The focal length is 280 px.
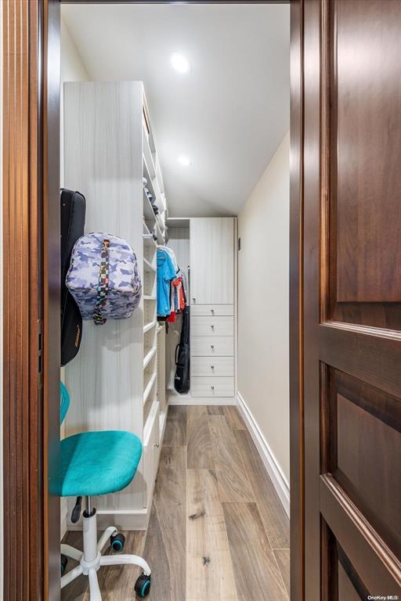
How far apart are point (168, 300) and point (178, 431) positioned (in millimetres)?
1295

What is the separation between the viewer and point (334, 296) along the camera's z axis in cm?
55

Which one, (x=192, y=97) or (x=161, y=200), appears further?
(x=161, y=200)

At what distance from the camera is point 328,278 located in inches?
22.0

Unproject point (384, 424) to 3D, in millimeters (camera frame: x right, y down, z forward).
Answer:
(275, 185, 422)

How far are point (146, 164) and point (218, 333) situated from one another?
219cm

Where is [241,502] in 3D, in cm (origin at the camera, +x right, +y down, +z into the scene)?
(25, 123, 172)

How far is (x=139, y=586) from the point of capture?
115 cm

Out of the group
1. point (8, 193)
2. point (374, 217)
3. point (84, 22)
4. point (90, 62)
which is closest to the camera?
point (374, 217)

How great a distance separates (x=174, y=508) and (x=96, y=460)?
2.76ft

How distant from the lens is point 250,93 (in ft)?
5.18

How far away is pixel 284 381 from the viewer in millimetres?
1789

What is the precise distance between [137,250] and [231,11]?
1.10 metres

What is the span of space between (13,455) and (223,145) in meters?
2.17

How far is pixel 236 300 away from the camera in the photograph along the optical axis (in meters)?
3.44

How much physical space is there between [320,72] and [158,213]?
1.84 m

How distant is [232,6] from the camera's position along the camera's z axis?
3.92 ft

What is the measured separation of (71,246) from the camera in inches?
46.2

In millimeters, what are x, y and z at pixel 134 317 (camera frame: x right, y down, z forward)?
(-345, 88, 1479)

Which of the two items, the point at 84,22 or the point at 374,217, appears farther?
the point at 84,22

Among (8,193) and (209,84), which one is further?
(209,84)

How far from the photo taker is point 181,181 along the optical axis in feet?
9.36

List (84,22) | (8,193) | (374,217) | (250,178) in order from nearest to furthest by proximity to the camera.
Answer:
1. (374,217)
2. (8,193)
3. (84,22)
4. (250,178)
